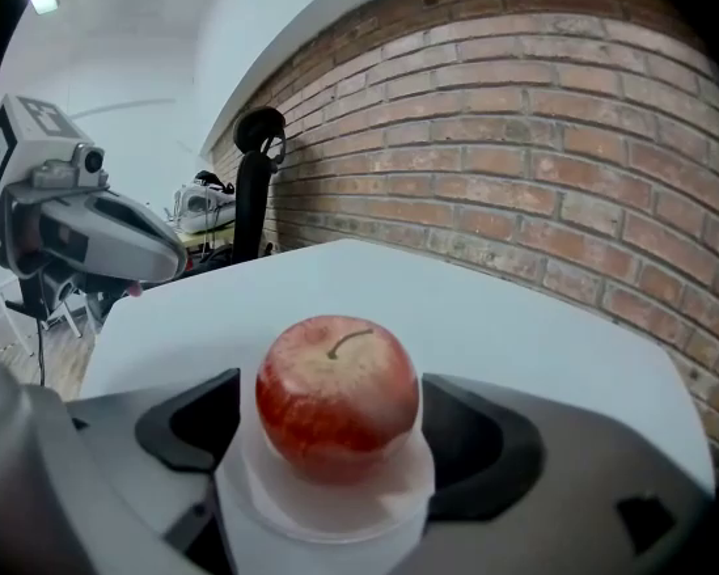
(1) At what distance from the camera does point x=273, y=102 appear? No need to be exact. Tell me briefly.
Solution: Roughly 619mm from the viewpoint.
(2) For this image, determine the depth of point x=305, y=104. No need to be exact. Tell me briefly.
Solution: It's about 519mm away.
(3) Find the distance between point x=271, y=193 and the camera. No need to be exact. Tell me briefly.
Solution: Looks like 850mm.
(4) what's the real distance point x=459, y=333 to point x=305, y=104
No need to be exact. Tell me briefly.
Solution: Estimated: 810mm.
